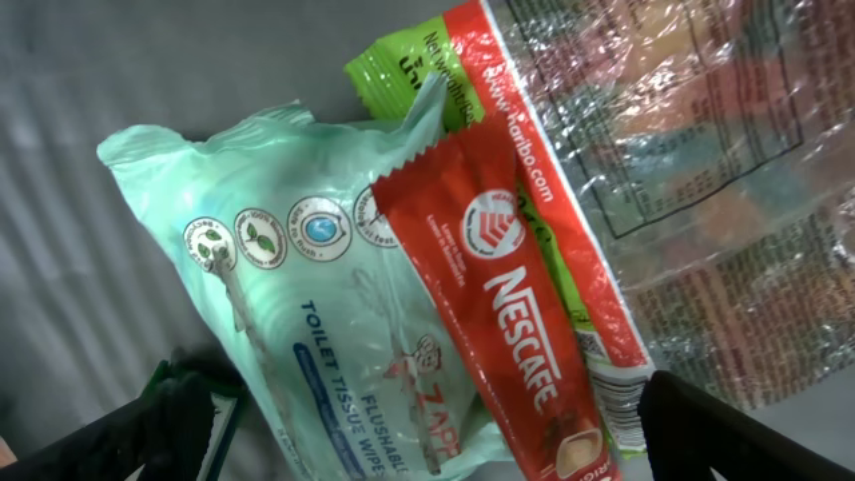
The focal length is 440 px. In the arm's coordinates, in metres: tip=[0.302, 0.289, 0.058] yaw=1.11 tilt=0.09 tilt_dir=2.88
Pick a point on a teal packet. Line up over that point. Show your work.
Teal packet: pixel (250, 201)
Spot straight below the gripper: (425, 368)
Offset right in the picture ≈ -0.037 m
Offset up in the picture ≈ 0.041 m
Picture right, in the arm's axes = (cos(yaw), sin(yaw)) = (cos(1.11), sin(1.11)) = (0.445, 0.896)
Picture up, in the arm's axes = (-sin(yaw), cos(yaw)) = (-0.896, 0.445)
Move = offset right * picture right + offset up * picture up = -0.037 * (0.445, 0.896) + 0.041 * (-0.896, 0.445) = (-0.053, -0.015) m
Target = tip + move = (0.302, 0.289) + (-0.053, -0.015) = (0.249, 0.274) m
Distance to move = sqrt((-0.053)^2 + (-0.015)^2) = 0.055 m
Lined up already (within 0.02 m)? 0.055 >= 0.02, so no
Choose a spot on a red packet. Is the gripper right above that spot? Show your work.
Red packet: pixel (446, 199)
Spot straight below the gripper: (425, 368)
Offset right in the picture ≈ 0.005 m
Offset up in the picture ≈ 0.042 m
Picture right, in the arm's axes = (cos(yaw), sin(yaw)) = (cos(1.11), sin(1.11)) = (0.445, 0.896)
Picture up, in the arm's axes = (-sin(yaw), cos(yaw)) = (-0.896, 0.445)
Move = offset right * picture right + offset up * picture up = 0.005 * (0.445, 0.896) + 0.042 * (-0.896, 0.445) = (-0.035, 0.023) m
Target = tip + move = (0.302, 0.289) + (-0.035, 0.023) = (0.267, 0.312) m
Distance to move = sqrt((-0.035)^2 + 0.023^2) = 0.042 m
Lined up (within 0.02 m)? 0.042 >= 0.02, so no
